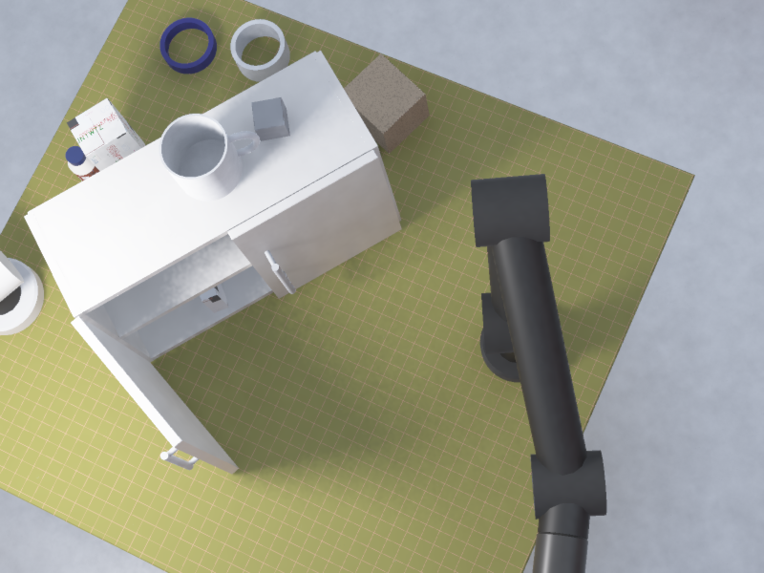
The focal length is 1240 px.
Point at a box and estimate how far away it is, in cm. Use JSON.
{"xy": [104, 135], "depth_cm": 189.4}
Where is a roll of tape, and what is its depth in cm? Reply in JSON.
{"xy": [252, 33], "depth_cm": 210.0}
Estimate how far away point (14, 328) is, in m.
2.009
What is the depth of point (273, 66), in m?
2.055
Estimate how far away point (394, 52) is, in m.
3.049
